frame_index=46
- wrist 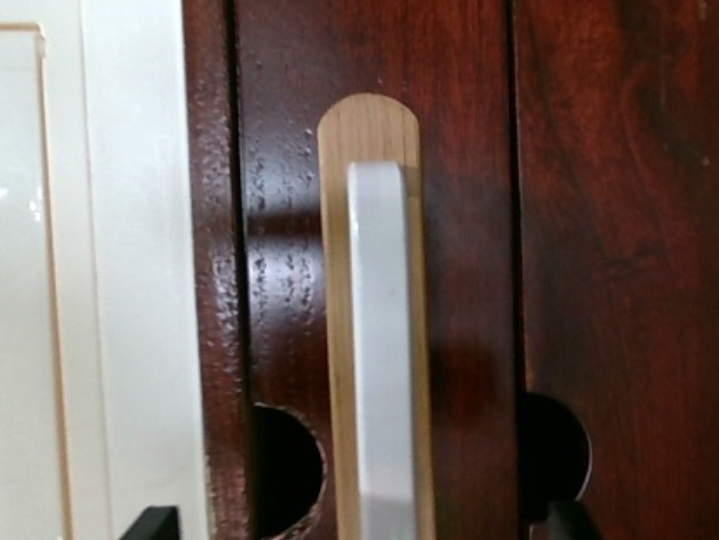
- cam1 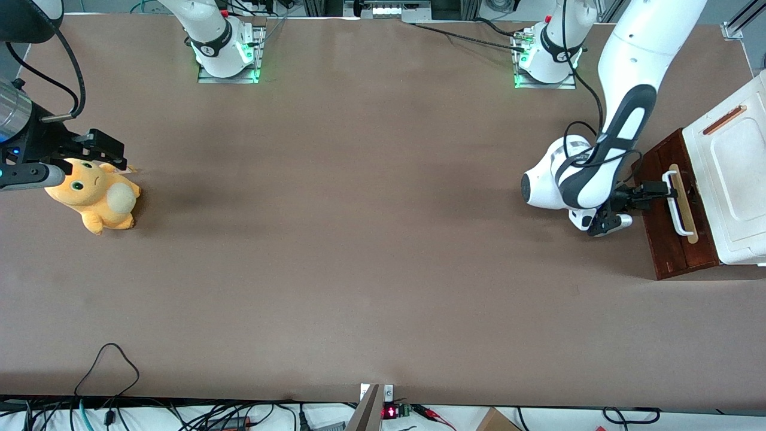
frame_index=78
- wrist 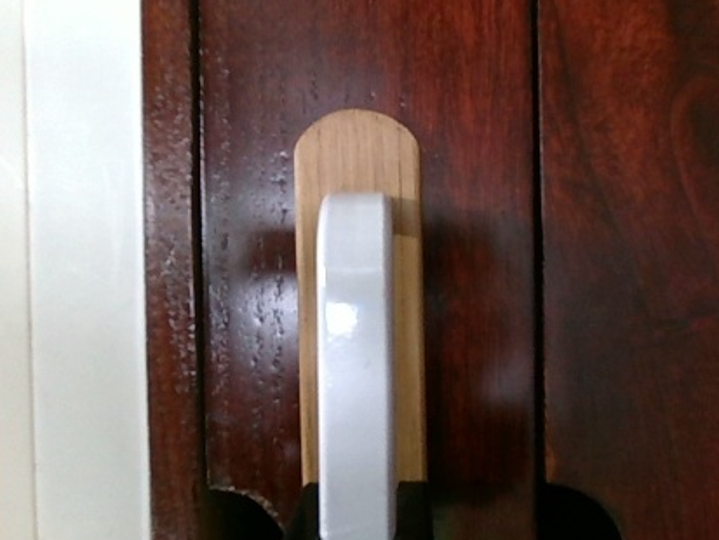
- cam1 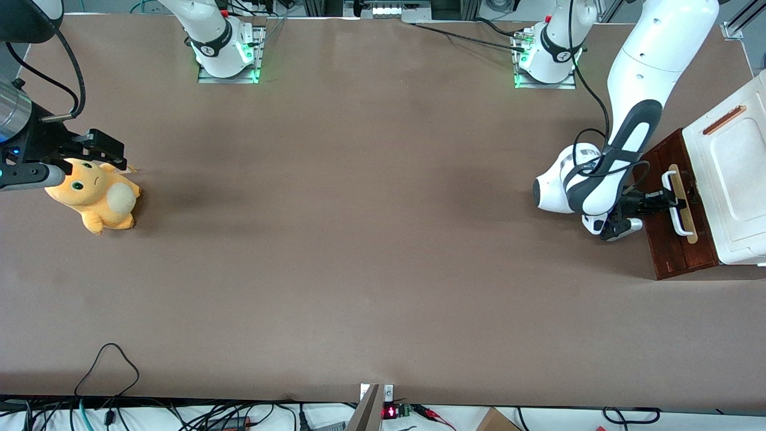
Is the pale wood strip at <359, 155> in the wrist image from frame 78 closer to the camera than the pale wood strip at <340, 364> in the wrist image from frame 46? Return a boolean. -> True
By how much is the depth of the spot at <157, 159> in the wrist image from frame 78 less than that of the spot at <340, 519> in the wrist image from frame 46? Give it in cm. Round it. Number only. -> 4
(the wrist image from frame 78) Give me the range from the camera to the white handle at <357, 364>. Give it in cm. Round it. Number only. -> 13
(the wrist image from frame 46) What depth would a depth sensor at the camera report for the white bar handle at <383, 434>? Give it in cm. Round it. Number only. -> 17
